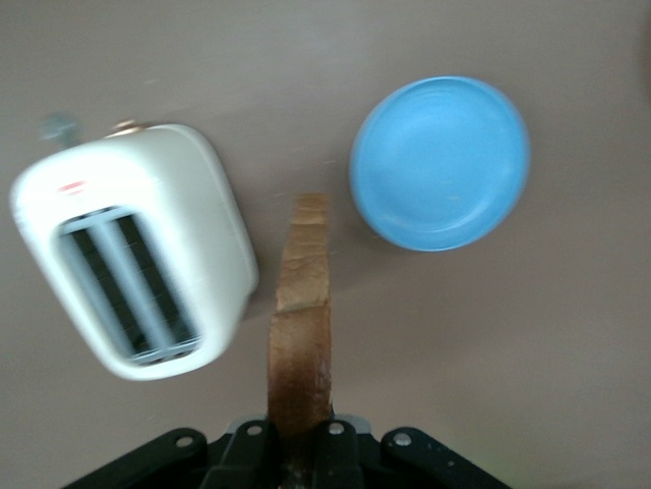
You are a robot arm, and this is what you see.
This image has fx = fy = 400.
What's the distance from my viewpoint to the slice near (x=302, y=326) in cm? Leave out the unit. 13.1
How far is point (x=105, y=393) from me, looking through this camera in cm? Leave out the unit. 57.7
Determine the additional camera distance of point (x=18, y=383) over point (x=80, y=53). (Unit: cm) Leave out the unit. 14.5
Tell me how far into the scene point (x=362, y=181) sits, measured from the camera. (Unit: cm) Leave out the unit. 46.1
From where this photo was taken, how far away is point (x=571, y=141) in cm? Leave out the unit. 46.7
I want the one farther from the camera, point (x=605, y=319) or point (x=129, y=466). point (x=605, y=319)
